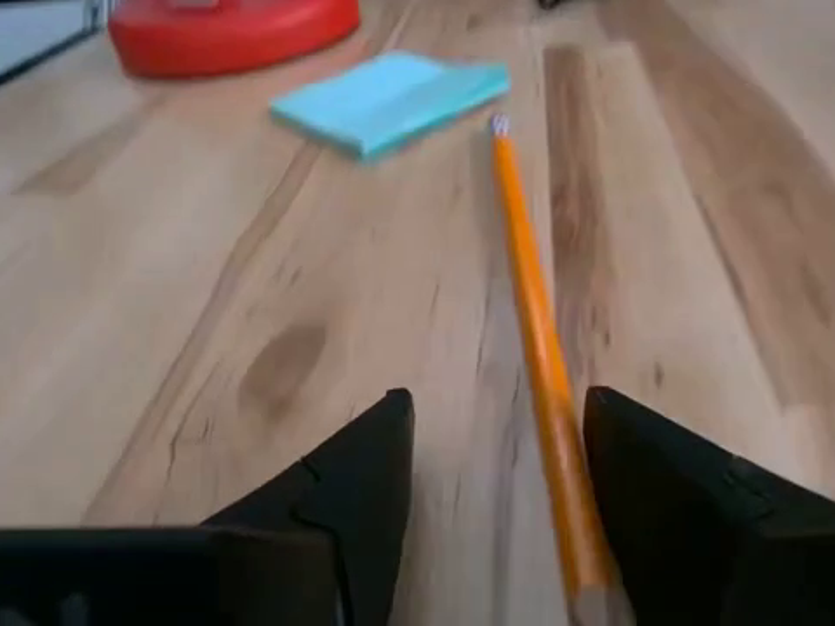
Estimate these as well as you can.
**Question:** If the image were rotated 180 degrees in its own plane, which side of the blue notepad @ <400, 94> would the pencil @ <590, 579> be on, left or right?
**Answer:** left

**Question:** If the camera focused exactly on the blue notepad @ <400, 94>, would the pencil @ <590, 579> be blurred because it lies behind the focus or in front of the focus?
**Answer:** in front of the focus

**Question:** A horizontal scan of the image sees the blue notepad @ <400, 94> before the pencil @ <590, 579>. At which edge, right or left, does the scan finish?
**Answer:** right

